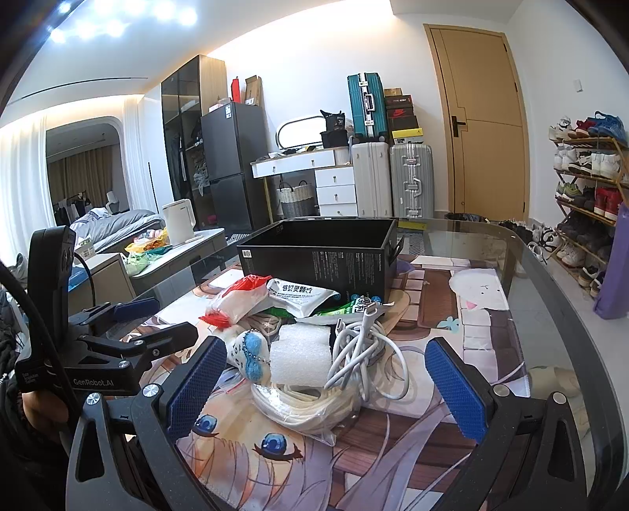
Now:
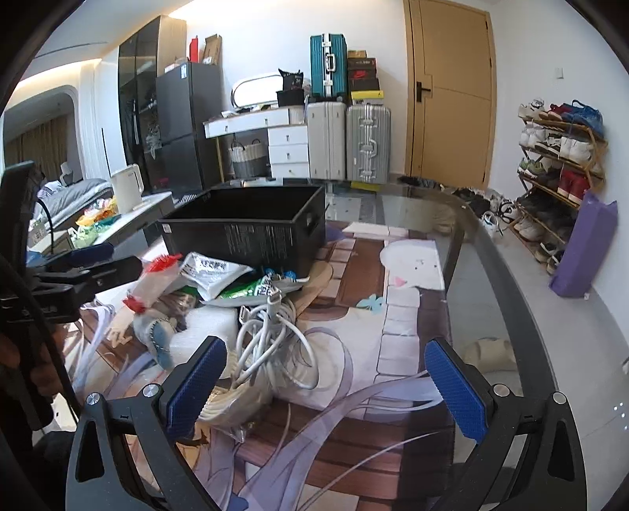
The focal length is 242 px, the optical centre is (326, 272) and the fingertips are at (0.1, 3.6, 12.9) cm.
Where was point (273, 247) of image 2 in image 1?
[360, 273]
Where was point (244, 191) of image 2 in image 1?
[318, 223]
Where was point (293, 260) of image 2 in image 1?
[379, 286]
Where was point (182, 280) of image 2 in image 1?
[269, 301]
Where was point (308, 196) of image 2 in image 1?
[387, 227]
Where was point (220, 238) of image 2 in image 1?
[306, 264]
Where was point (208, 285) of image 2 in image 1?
[301, 305]
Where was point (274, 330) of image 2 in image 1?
[367, 345]
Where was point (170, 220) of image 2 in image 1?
[249, 246]
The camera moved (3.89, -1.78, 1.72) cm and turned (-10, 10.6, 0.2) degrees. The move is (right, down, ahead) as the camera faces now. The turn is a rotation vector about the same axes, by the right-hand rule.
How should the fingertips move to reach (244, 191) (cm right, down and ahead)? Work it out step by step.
Match in image 1: (318, 223)
Lens distortion: too large to triangulate
Depth ≈ 31.4 cm
Right of the camera ≈ -11.6 cm
Down from the camera ≈ -11.5 cm
Offset = (right, down, depth) − fingertips = (-11.6, -11.5, 31.4) − (0.1, 3.6, 12.9) = (-11.7, -15.1, 18.5) cm
If I closed now, would that point be between the fingertips? no
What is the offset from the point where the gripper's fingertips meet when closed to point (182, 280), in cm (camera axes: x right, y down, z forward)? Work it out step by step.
Match in image 1: (269, 301)
Lens distortion: too large to triangulate
Depth ≈ 19.6 cm
Right of the camera ≈ -13.4 cm
Down from the camera ≈ 0.7 cm
Offset = (right, down, depth) − fingertips = (-13.4, 0.7, 19.6) − (0.1, 3.6, 12.9) = (-13.5, -2.9, 6.7) cm
If I closed now, would that point be between the fingertips? no
